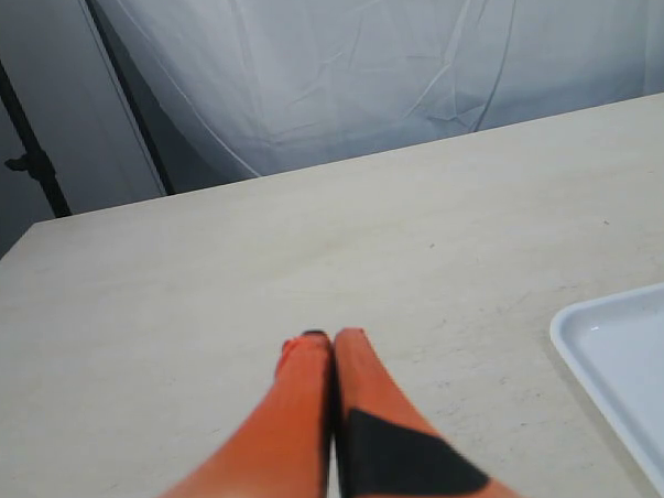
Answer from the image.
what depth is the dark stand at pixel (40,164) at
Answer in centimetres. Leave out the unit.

76.3

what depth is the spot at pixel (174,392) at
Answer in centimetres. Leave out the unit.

41.0

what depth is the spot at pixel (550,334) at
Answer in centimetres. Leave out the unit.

38.5

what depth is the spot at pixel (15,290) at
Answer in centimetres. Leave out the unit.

59.1

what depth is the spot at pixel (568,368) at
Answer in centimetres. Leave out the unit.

35.9

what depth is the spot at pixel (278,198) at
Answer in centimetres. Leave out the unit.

66.1

